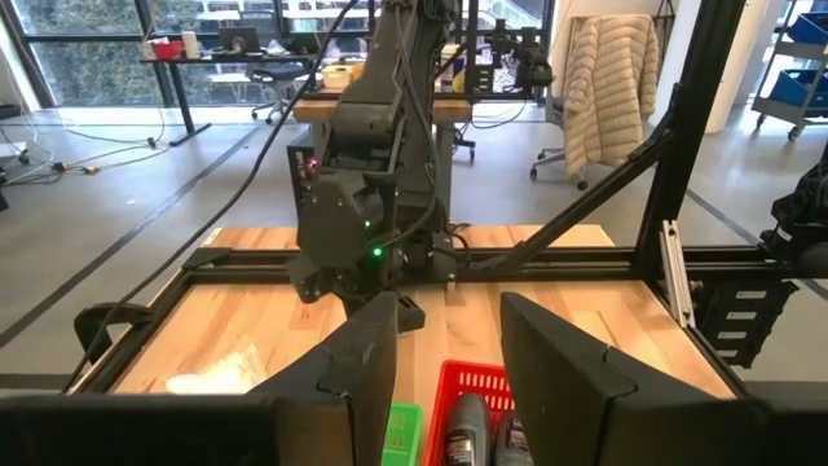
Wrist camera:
To narrow the gripper's gap from the green basket located at [406, 413], is a move to the left or to the right needed?
Answer: left
The red basket located at [467, 377] moves left: farther from gripper?
Answer: no
